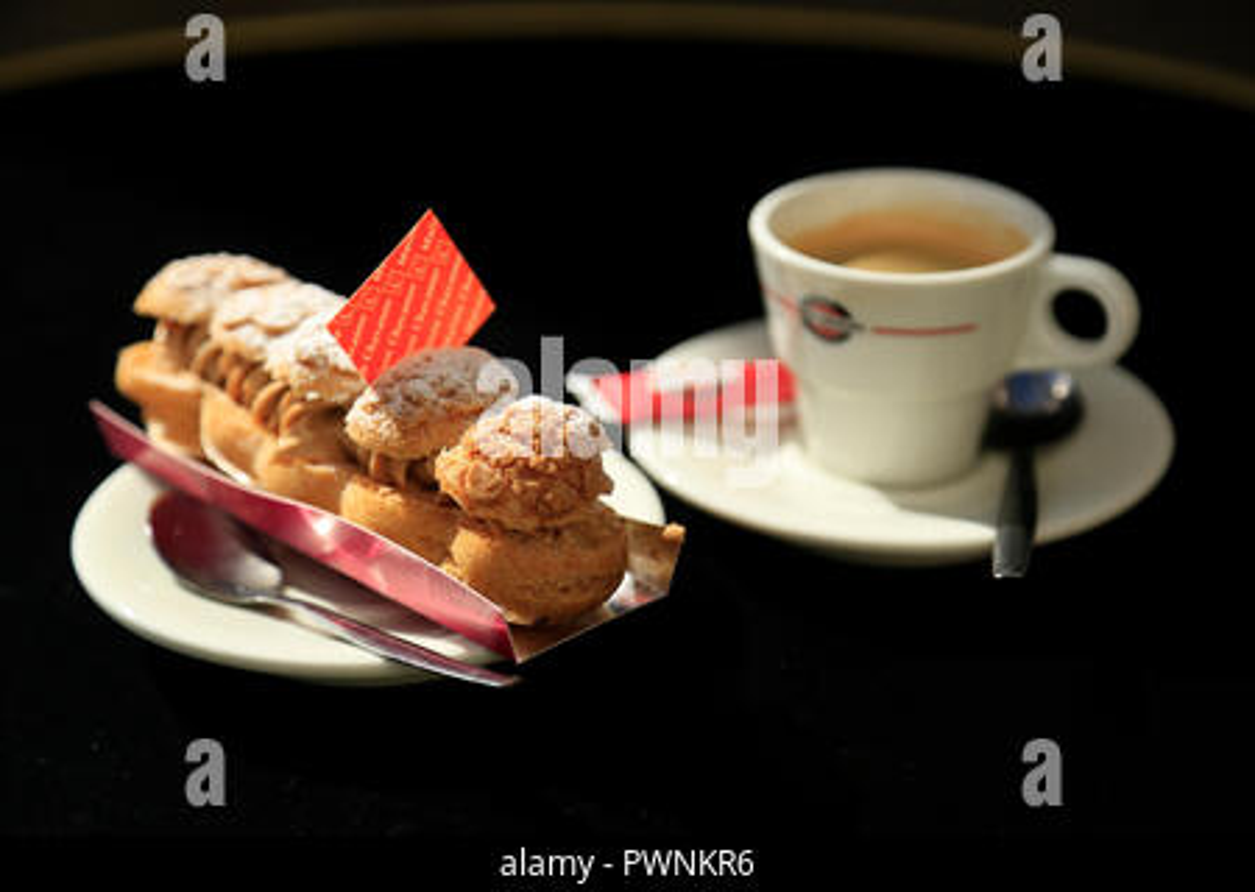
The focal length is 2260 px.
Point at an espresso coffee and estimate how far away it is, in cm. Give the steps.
Location: (910, 241)
Opposite edges: (787, 241), (1027, 241)
Span in the image = 1027 - 787 = 240 px
Physical span ≈ 5.9 cm
Distance from the camera = focal length · physical span / span in the image = 2260 · 5.9 / 240 = 55.6 cm
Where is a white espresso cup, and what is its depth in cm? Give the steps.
Location: (918, 324)
Opposite edges: (771, 333), (1136, 305)
Span in the image = √((1136 - 771)² + (333 - 305)²) = 366 px
Physical span ≈ 8.6 cm
Distance from the camera = focal length · physical span / span in the image = 2260 · 8.6 / 366 = 53.1 cm
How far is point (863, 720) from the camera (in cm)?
45.9
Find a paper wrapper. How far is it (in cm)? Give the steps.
Location: (391, 558)
Opposite edges: (107, 447), (659, 597)
Span in the image = √((659 - 107)² + (597 - 447)²) = 572 px
Physical span ≈ 12.0 cm
Distance from the camera = focal length · physical span / span in the image = 2260 · 12.0 / 572 = 47.4 cm
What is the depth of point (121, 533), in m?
0.50
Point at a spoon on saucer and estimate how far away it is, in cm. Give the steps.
Location: (263, 583)
Opposite edges: (149, 519), (506, 687)
Span in the image = √((506 - 149)² + (687 - 519)²) = 395 px
Physical span ≈ 8.6 cm
Distance from the camera = focal length · physical span / span in the image = 2260 · 8.6 / 395 = 49.2 cm
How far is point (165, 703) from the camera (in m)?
0.47
